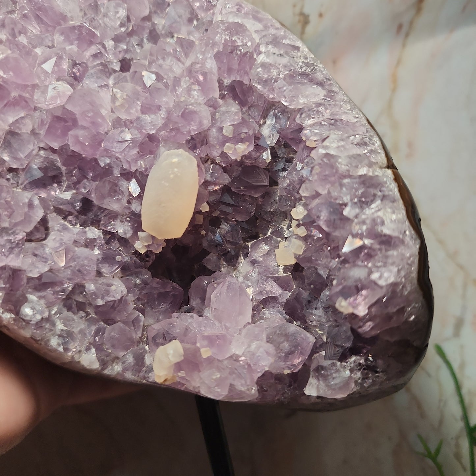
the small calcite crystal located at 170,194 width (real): 0.6 inches
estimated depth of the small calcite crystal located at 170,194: 7.8 inches
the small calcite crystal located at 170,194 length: 1.1 inches
